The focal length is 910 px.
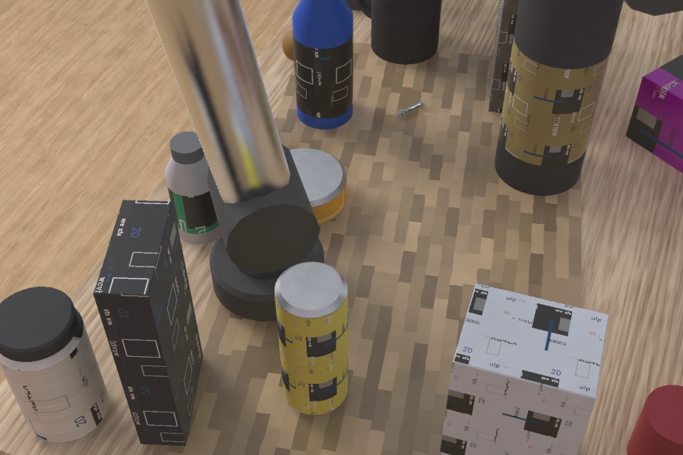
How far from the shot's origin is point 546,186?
89.9 centimetres

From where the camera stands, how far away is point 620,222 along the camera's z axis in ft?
2.899

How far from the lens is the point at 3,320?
2.127 feet

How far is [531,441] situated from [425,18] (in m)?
0.566

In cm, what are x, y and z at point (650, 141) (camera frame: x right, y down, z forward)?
(32.3, -9.0, 94.7)

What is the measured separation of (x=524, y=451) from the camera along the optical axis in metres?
0.615

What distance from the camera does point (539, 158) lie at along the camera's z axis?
0.874m

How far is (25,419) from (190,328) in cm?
14.5

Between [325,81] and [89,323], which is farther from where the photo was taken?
[325,81]

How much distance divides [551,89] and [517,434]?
13.55 inches

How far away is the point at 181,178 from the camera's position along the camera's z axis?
810 mm

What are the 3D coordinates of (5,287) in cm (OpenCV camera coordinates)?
(-71.8, 12.8, 193.7)

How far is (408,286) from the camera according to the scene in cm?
82.6

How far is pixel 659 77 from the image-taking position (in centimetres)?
91.4

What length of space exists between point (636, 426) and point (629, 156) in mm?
356

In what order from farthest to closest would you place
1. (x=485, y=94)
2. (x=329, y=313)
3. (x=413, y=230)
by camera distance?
(x=485, y=94) > (x=413, y=230) > (x=329, y=313)
